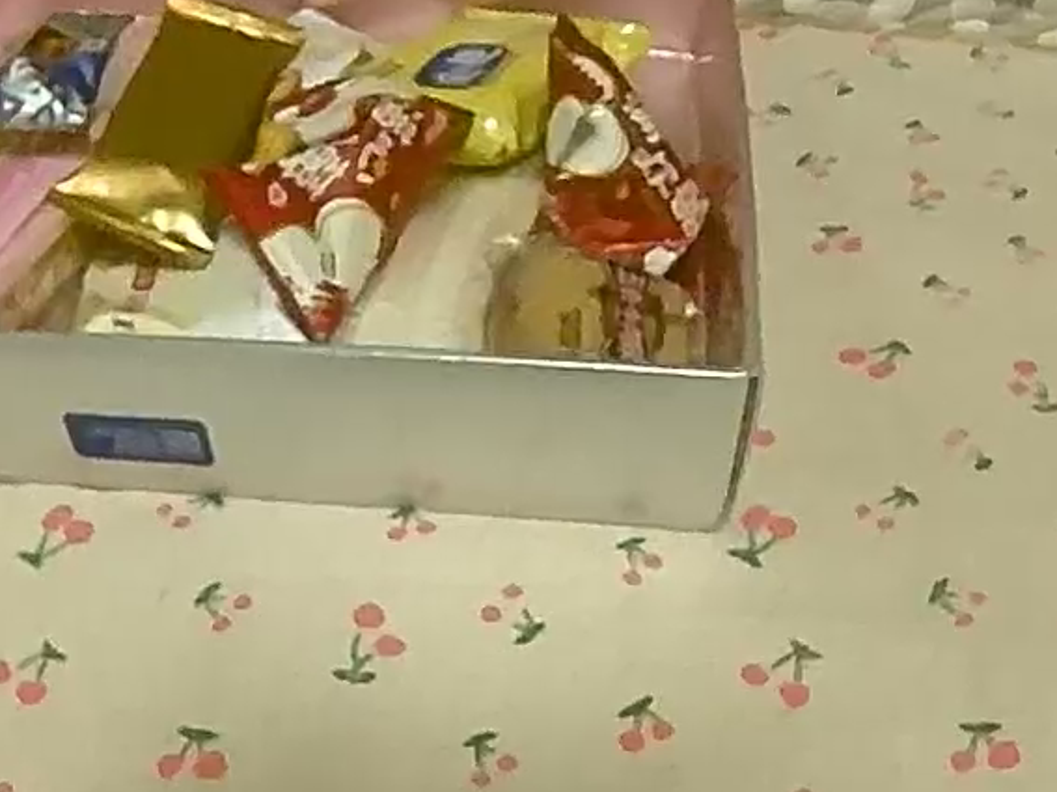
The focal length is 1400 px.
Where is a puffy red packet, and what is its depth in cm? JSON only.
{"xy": [625, 200], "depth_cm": 31.9}
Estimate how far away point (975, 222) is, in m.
0.36
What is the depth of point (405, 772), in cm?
25.4
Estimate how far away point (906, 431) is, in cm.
30.9
